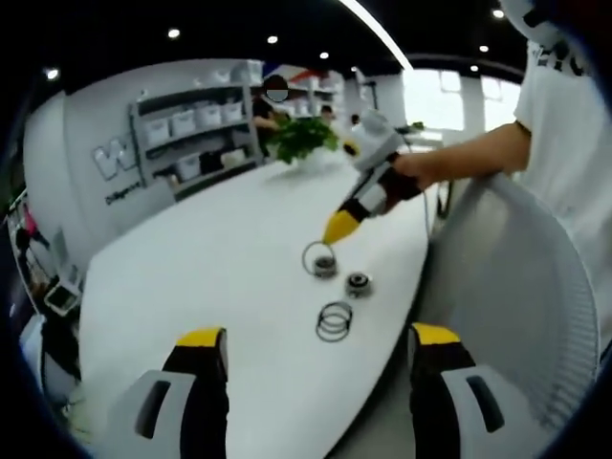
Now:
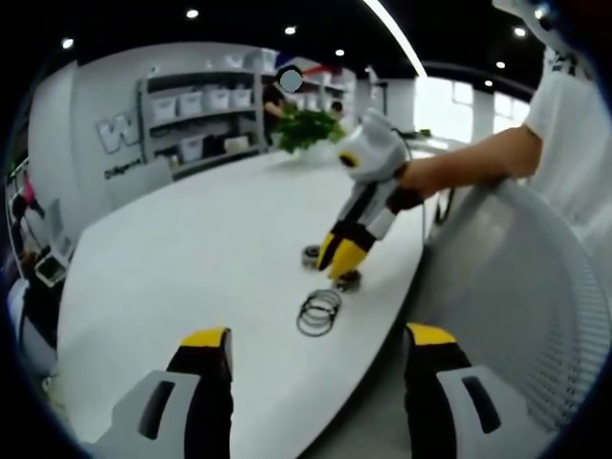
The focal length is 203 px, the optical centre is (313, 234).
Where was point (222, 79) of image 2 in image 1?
[211, 95]
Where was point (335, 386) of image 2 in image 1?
[355, 387]
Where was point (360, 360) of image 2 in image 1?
[377, 361]
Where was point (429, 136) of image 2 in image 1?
[422, 128]
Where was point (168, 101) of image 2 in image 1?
[161, 123]
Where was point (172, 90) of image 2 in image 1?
[164, 110]
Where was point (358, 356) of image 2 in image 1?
[374, 357]
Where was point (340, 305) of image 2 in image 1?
[354, 311]
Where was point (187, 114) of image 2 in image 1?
[181, 133]
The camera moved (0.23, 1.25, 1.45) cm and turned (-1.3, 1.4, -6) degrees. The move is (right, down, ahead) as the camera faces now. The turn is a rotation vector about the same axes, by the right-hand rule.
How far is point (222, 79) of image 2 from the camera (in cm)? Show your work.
In image 1: (211, 95)
Lens distortion: too large to triangulate
Depth ≈ 185.1 cm
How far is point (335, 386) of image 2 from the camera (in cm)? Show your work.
In image 1: (355, 387)
Lens distortion: too large to triangulate
Depth ≈ 15.7 cm
